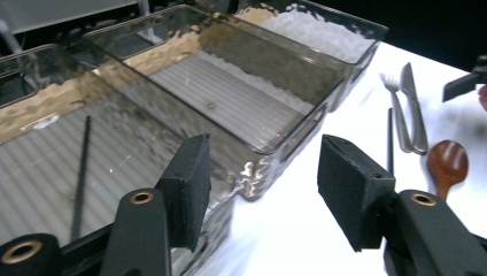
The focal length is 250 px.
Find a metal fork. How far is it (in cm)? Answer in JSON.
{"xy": [391, 83], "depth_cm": 40.2}
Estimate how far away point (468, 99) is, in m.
0.394
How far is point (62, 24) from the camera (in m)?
1.603
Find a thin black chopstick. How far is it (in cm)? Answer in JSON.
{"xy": [83, 161], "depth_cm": 25.5}
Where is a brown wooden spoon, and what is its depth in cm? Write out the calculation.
Pixel: (447, 158)
Endpoints: (431, 174), (468, 162)
Span in the image = √((468 - 431)² + (174 - 162)²) = 39 px
Real span ≈ 4.5 cm
Depth = focal length · real span / span in the image = 250 · 4.5 / 39 = 28.8 cm
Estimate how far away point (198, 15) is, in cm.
37.4
